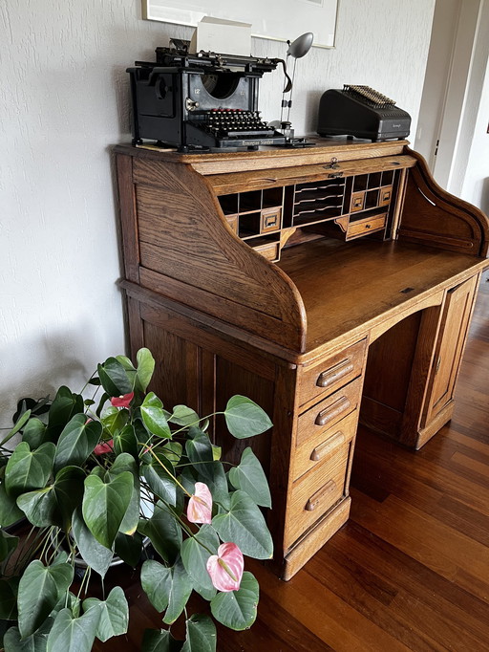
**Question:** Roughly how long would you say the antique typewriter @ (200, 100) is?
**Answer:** 0.41 metres

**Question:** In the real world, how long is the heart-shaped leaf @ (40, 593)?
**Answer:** 0.15 metres

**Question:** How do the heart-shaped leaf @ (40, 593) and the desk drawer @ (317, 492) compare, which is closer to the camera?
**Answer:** The heart-shaped leaf

